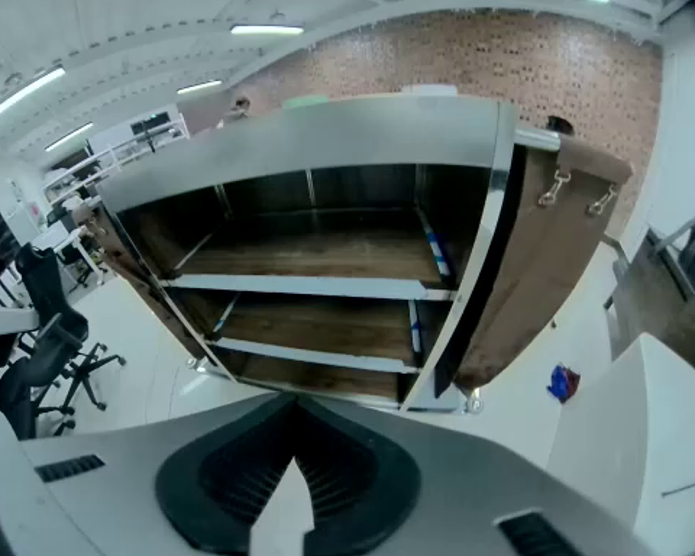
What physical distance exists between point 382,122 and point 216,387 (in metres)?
1.179

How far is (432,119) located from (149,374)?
153.1 centimetres

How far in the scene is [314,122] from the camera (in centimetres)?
21.1

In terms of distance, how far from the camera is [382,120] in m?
0.210

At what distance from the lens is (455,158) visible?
22.5 centimetres

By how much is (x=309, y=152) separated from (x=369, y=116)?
0.260ft

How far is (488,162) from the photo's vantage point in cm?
22.0

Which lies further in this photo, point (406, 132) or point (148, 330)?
point (148, 330)

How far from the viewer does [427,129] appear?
0.693ft

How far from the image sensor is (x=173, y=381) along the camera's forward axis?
2.795 feet

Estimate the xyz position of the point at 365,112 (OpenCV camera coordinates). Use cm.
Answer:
(2.6, -17.3, 20.4)

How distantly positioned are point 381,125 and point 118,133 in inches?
217.00

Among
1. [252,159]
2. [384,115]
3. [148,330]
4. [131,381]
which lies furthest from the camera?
[148,330]

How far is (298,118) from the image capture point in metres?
0.208

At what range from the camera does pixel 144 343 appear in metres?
0.971

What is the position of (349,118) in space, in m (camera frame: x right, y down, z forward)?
(0.009, -0.171, 0.209)

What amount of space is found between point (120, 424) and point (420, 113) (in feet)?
5.402

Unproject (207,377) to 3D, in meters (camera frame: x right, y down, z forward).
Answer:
(-0.694, 0.512, 0.899)

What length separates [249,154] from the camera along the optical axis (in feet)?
0.786

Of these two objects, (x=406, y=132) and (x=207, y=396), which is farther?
(x=207, y=396)

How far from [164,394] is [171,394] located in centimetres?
5.1

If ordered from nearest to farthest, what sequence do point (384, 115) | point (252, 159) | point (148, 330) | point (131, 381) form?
point (384, 115) → point (252, 159) → point (131, 381) → point (148, 330)
